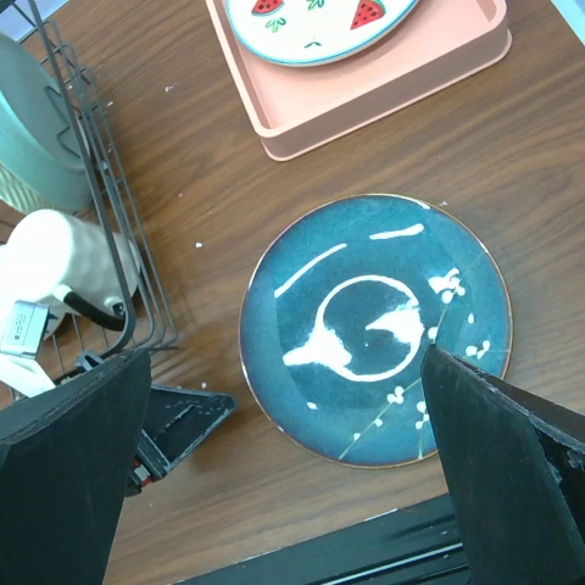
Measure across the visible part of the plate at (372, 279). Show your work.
Real span ≈ 21.3 cm
Edges: (281, 430), (462, 224)
Span in the image = √((462 - 281)² + (430 - 224)²) = 274 px
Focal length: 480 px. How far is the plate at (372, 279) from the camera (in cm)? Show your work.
Depth = focal length · real span / span in the image = 480 · 21.3 / 274 = 37.3 cm
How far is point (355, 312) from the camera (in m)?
0.399
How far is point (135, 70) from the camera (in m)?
0.553
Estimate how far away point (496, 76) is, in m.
0.399
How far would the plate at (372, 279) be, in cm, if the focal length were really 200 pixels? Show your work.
Depth = focal length · real span / span in the image = 200 · 21.3 / 274 = 15.5 cm
